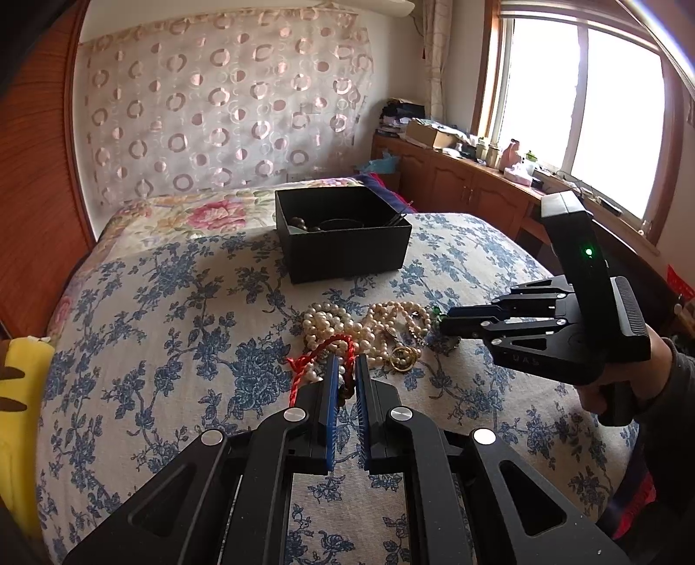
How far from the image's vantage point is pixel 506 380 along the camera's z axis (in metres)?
0.197

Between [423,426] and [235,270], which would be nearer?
[423,426]

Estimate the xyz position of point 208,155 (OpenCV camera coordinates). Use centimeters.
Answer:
(-103.4, -104.4, 159.4)

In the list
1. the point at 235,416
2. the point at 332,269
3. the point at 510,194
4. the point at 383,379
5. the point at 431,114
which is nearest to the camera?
the point at 235,416

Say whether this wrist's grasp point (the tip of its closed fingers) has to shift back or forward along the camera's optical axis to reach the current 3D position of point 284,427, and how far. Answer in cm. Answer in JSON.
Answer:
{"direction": "back", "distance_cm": 5.8}

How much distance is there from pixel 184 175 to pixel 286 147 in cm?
83.1

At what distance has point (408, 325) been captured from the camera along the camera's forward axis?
9.42 inches

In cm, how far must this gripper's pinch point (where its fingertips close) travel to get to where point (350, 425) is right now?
6.1

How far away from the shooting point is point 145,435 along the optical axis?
12.9 centimetres

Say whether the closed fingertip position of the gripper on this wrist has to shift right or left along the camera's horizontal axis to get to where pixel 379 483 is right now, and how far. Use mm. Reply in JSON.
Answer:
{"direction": "right", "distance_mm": 20}

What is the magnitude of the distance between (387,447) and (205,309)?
0.218 metres

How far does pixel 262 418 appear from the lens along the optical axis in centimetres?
15.9

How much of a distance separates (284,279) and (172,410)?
0.169 meters

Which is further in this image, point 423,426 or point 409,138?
point 409,138

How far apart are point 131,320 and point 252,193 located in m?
1.155

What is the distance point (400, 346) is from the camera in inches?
8.24

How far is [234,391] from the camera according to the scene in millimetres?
171

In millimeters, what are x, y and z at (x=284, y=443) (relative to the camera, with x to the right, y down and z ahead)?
(-18, 42, 67)

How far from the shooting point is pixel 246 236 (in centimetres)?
33.4

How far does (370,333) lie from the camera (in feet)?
0.695

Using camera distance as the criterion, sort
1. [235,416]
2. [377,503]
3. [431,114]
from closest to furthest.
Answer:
[377,503] → [235,416] → [431,114]

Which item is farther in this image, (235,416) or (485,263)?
(485,263)

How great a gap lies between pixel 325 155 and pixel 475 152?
3.890ft

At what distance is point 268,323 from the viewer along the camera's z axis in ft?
0.739

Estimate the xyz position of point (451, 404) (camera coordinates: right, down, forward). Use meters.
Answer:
(0.078, 0.082, 0.179)

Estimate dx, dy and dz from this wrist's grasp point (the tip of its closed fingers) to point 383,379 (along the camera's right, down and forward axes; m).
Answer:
(0.027, 0.028, 0.064)

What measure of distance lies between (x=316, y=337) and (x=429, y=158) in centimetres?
178.3
